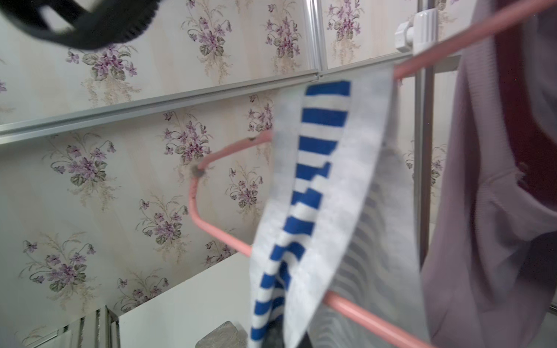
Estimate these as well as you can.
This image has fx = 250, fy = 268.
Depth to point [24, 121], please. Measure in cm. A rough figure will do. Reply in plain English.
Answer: Seen from the camera, point [24, 121] lies at a depth of 45 cm.
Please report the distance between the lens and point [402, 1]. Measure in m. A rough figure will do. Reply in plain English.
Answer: Point [402, 1] is at a depth of 0.59 m.
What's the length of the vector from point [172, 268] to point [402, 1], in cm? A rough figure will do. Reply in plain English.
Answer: Measured in 3D, the distance from point [172, 268] to point [402, 1] is 83 cm.
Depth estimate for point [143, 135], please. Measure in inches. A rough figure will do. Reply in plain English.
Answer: The camera sees point [143, 135] at a depth of 23 in.
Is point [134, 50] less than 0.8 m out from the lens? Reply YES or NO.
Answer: YES
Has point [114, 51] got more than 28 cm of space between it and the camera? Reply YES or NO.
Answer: YES
